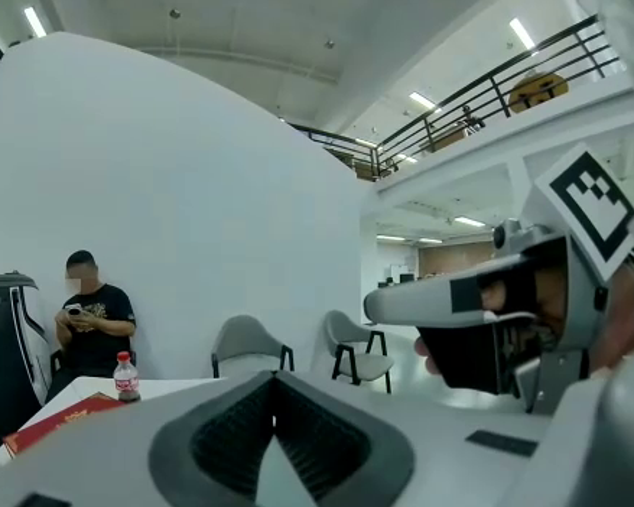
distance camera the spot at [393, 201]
About 393.1 centimeters
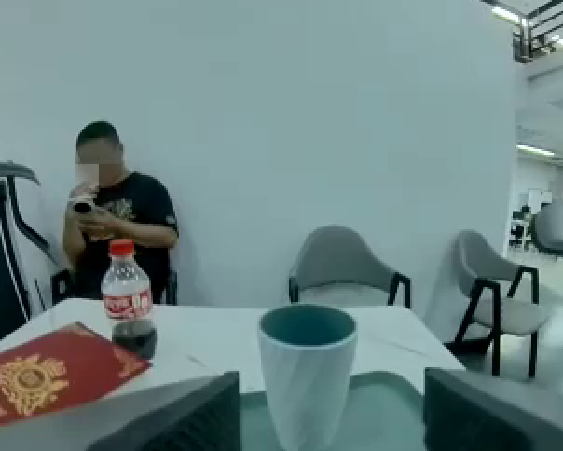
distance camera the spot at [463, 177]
About 130.0 centimeters
